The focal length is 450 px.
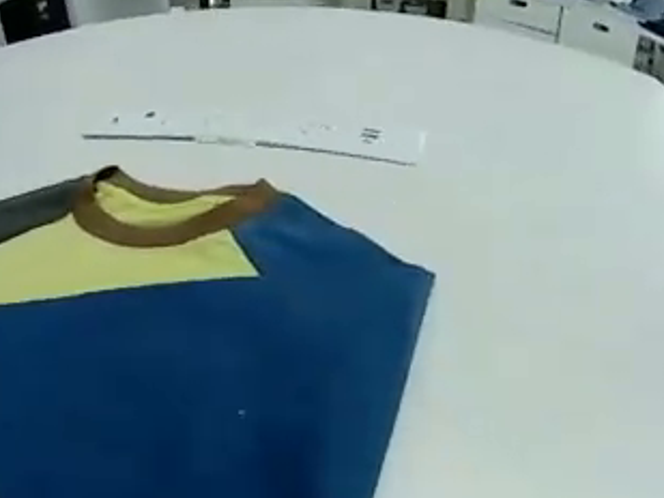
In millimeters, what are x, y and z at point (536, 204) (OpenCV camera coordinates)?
(134, -32, 275)

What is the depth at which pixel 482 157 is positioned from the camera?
1.043ft

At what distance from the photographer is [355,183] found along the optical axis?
283mm

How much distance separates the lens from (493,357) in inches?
7.26

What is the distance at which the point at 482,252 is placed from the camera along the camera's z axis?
0.237m

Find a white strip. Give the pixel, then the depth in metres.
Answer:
(256,134), 0.334 metres

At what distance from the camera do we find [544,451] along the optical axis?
15.0 cm

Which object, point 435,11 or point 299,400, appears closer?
point 299,400

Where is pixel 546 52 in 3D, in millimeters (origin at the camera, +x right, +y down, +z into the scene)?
(350, -325, 625)

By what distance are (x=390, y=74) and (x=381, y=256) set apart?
0.298 m

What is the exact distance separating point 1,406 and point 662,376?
12.22 inches

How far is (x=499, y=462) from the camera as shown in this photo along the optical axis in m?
0.147

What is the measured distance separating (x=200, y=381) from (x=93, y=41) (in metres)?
0.779

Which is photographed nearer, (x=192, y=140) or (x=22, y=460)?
(x=22, y=460)

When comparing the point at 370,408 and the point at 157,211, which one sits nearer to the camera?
the point at 370,408

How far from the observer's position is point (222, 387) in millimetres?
165

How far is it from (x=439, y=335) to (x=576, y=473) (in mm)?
85

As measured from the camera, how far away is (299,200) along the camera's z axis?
0.257 meters
